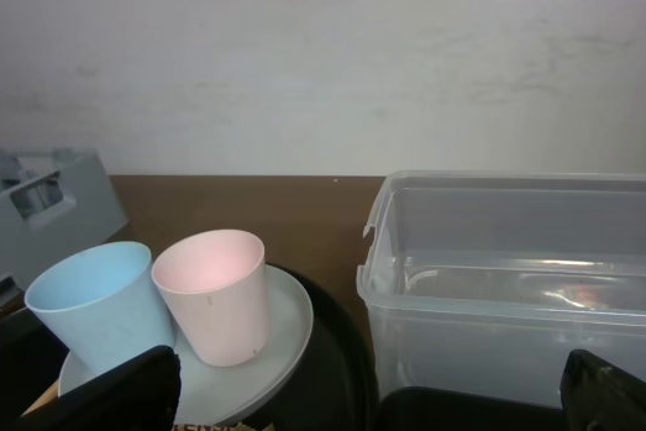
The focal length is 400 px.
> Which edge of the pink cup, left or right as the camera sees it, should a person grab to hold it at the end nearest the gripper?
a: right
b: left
a
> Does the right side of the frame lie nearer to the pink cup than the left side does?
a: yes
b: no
b
